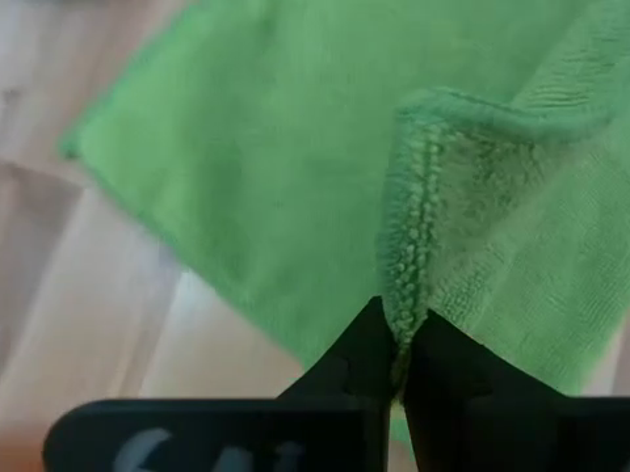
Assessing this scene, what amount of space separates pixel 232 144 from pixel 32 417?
0.12 m

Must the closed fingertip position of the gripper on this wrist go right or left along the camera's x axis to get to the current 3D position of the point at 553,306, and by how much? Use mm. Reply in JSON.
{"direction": "right", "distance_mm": 78}

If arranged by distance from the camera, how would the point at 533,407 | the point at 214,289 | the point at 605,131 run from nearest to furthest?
the point at 533,407 < the point at 214,289 < the point at 605,131

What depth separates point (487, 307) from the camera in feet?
0.53

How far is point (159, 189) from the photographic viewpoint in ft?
0.53

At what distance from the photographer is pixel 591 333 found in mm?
164

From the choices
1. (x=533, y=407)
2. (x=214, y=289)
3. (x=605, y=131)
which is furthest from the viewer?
(x=605, y=131)

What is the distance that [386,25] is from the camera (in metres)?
0.17

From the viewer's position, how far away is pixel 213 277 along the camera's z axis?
0.16m

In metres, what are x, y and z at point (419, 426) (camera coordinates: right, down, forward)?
(0.020, 0.036, 0.078)

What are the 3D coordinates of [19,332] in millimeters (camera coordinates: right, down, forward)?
(-99, 32, 150)

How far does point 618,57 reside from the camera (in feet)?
0.60

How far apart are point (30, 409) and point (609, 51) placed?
272mm

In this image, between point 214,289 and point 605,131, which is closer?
point 214,289

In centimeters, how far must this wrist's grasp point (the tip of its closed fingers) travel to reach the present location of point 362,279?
5.2

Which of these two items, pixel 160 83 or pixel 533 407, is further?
pixel 160 83

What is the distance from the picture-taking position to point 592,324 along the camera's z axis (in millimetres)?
165

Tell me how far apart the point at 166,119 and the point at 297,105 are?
0.162 feet

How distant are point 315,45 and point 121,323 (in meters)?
0.13

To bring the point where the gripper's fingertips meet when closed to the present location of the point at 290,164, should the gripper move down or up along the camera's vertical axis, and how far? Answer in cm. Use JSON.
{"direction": "up", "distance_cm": 4.7}

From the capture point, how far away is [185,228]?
159 mm

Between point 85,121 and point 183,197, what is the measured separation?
0.147ft

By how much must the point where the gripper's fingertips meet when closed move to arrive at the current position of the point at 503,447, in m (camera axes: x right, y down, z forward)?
(0.001, 0.003, -0.064)

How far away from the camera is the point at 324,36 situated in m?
0.17

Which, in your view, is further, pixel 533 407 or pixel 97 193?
pixel 97 193

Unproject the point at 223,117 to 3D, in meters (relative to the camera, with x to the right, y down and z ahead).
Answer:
(-0.034, -0.045, 0.165)

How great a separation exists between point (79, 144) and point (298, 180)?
80 mm
